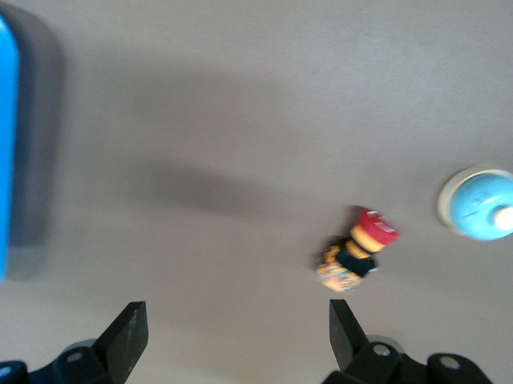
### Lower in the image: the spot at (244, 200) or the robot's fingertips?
the robot's fingertips

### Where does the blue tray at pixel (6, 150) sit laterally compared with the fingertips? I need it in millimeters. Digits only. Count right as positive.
-190

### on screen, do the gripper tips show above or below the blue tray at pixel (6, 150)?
below

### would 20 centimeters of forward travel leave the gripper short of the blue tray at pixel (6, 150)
no

